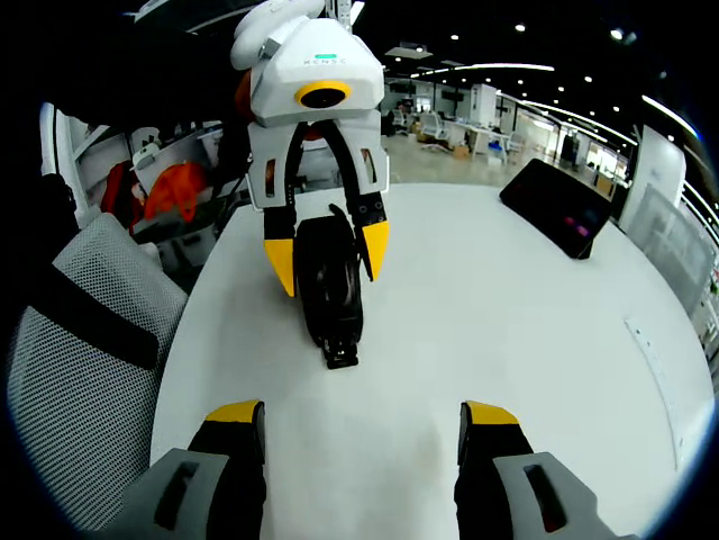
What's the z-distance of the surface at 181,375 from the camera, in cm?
16.3 centimetres

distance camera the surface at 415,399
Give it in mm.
152 millimetres

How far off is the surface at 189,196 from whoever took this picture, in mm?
772 millimetres

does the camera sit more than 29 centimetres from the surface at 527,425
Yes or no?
no

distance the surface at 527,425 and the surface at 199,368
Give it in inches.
10.8 inches

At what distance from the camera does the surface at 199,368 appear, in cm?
17.0 centimetres

